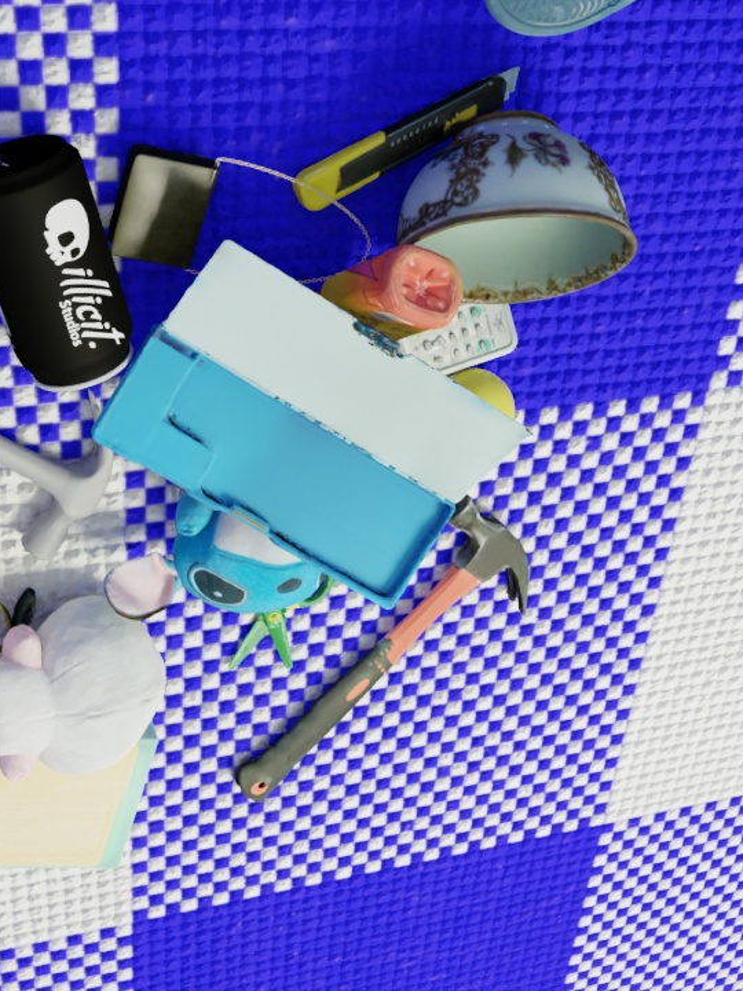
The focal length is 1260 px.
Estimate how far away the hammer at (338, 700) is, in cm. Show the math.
Edges: (495, 519), (260, 799)
Actual size across the line of sight ≈ 31.6 cm
Apparent size = sqrt((495 - 260)^2 + (799 - 519)^2) = 366 px
Depth = focal length * actual size / apparent size = 1260 * 31.6 / 366 = 108.8 cm
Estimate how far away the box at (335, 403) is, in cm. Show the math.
Edges: (151, 333), (450, 520)
Actual size across the line of sight ≈ 23.6 cm
Apparent size = sqrt((450 - 151)^2 + (520 - 333)^2) = 353 px
Depth = focal length * actual size / apparent size = 1260 * 23.6 / 353 = 84.2 cm
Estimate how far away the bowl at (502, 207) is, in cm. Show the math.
Edges: (397, 239), (636, 239)
Actual size across the line of sight ≈ 16.1 cm
Apparent size = 636 - 397 = 239 px
Depth = focal length * actual size / apparent size = 1260 * 16.1 / 239 = 84.9 cm
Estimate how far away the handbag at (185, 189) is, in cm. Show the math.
Edges: (115, 204), (371, 237)
Actual size across the line of sight ≈ 17.4 cm
Apparent size = sqrt((371 - 115)^2 + (237 - 204)^2) = 258 px
Depth = focal length * actual size / apparent size = 1260 * 17.4 / 258 = 85.0 cm
